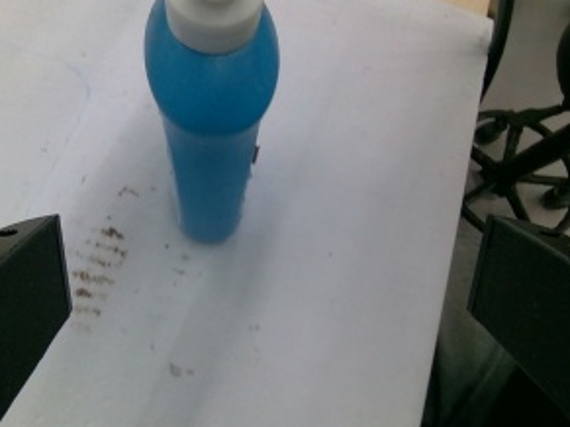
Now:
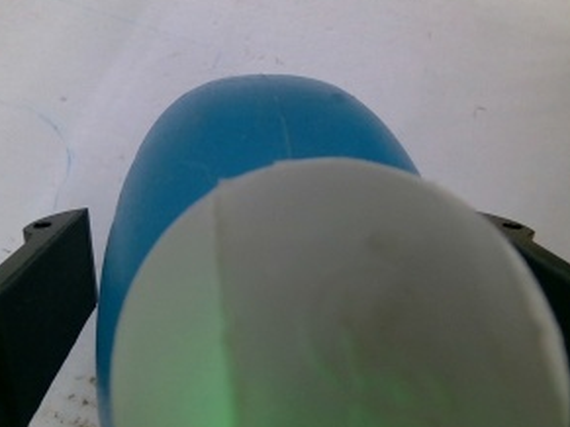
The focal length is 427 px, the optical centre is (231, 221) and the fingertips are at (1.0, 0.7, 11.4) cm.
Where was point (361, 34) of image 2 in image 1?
[289, 20]
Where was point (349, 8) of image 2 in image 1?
[282, 4]
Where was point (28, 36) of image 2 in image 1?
[60, 14]
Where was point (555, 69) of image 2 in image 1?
[416, 46]
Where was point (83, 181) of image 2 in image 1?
[97, 107]
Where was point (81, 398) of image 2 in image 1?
[94, 242]
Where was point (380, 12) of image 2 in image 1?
[302, 7]
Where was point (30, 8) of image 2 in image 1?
out of view
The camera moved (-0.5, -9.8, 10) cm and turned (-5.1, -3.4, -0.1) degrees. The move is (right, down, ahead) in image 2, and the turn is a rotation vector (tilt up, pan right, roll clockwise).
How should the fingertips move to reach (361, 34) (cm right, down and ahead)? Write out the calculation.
Match in image 1: (289, 20)
Lens distortion: small
Corrected for the turn = (289, 20) rotated by (5.1, 3.4, 0.1) degrees = (319, -31)
Shift in y = -31 − 34 = -65 px
Pixels from centre = -31 − 221 = -252 px
Depth = (focal length × move down − pixels from centre × move ahead) ÷ shift = (427 × (-9.8) − (-252) × 10) ÷ (-65) = (-4184.6 − (-2520)) ÷ (-65) = -1664.6 ÷ (-65) = 25.6 cm
Right of the camera = (x − centre x) × depth ÷ focal length = (361 − 231) × 25.6 ÷ 427 = 7.8 cm
Down from the camera = (y − centre y) × depth ÷ focal length = (34 − 221) × 25.6 ÷ 427 = -11.2 cm
Offset = (right, down, depth) − fingertips = (7.8, -11.2, 25.6) − (1.0, 0.7, 11.4) = (6.8, -11.9, 14.2) cm
Is that point where the fingertips would close? no
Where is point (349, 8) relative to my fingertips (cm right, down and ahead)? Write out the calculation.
Match in image 1: (282, 4)
Lens distortion: small
Corrected for the turn = (282, 4) rotated by (5.1, 3.4, 0.1) degrees = (312, -48)
Shift in y = -48 − 8 = -56 px
Pixels from centre = -48 − 221 = -269 px
Depth = (focal length × move down − pixels from centre × move ahead) ÷ shift = (427 × (-9.8) − (-269) × 10) ÷ (-56) = (-4184.6 − (-2690)) ÷ (-56) = -1494.6 ÷ (-56) = 26.7 cm
Right of the camera = (x − centre x) × depth ÷ focal length = (349 − 231) × 26.7 ÷ 427 = 7.4 cm
Down from the camera = (y − centre y) × depth ÷ focal length = (8 − 221) × 26.7 ÷ 427 = -13.3 cm
Offset = (right, down, depth) − fingertips = (7.4, -13.3, 26.7) − (1.0, 0.7, 11.4) = (6.4, -14.0, 15.3) cm
Is that point where the fingertips would close? no
